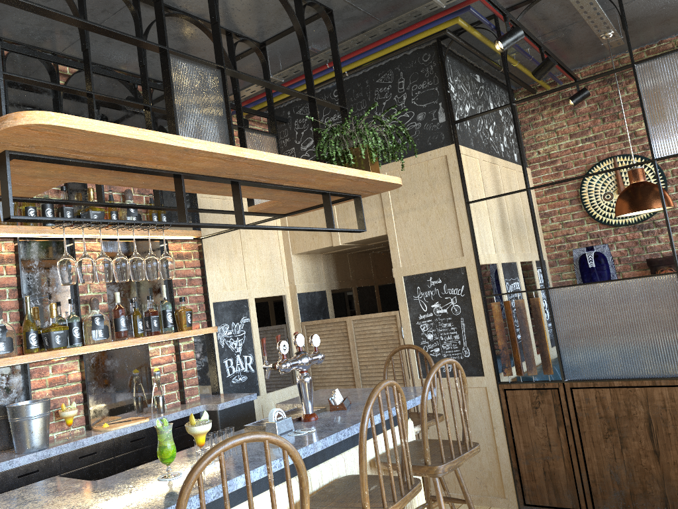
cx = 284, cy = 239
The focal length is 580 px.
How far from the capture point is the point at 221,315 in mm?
4454

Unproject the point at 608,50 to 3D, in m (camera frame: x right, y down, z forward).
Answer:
(2.76, -1.61, 4.97)

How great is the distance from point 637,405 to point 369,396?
2225mm

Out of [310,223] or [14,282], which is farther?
[310,223]

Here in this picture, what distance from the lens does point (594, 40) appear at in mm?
4714

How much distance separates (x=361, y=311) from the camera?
5825 mm

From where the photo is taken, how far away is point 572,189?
17.5 feet

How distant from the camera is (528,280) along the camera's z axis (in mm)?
4918

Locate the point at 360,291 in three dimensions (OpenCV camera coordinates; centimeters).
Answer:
(78, 53, 587)

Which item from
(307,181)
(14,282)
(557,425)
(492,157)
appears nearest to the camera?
(307,181)

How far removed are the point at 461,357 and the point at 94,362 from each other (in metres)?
2.49

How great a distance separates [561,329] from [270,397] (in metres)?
2.23

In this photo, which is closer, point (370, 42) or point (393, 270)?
point (370, 42)

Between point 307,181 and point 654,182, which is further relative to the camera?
point 654,182

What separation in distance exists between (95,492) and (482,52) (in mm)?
4172

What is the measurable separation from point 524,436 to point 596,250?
2114 millimetres

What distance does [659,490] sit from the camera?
11.1ft

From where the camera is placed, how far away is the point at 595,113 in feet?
17.1

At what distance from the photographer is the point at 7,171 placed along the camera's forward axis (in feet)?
6.05

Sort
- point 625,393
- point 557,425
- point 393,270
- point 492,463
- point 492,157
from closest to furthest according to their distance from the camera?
point 625,393, point 557,425, point 492,463, point 393,270, point 492,157

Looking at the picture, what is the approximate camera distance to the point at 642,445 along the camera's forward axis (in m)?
3.44

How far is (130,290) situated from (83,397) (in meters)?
0.74

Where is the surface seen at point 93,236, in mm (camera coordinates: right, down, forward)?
(-1198, -16, 3666)
